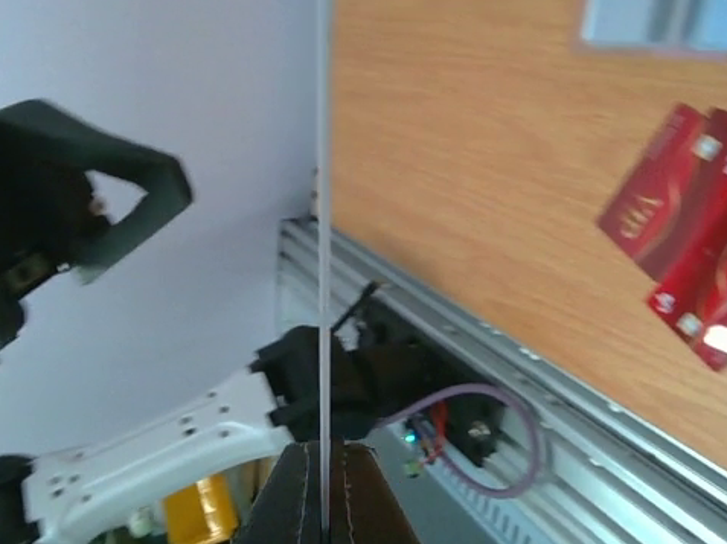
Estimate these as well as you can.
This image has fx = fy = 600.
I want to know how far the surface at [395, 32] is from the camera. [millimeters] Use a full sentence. Seen from the camera, the surface at [395, 32] lies at a depth of 535 millimeters.
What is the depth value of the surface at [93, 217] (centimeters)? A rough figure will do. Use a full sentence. In camera coordinates, the surface at [93, 217] has a depth of 21 centimeters.
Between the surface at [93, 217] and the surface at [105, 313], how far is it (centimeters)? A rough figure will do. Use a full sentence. Measured in 3D, the distance from the surface at [105, 313] to the surface at [93, 217] is 55 centimeters.
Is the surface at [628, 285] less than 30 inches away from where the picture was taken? Yes
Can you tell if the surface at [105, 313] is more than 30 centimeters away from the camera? Yes
